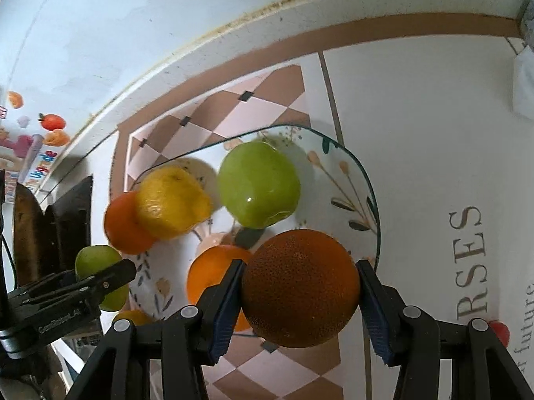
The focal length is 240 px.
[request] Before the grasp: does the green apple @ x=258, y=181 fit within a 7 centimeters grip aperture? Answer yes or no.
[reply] Yes
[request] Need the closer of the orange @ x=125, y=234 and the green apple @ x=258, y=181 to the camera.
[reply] The green apple
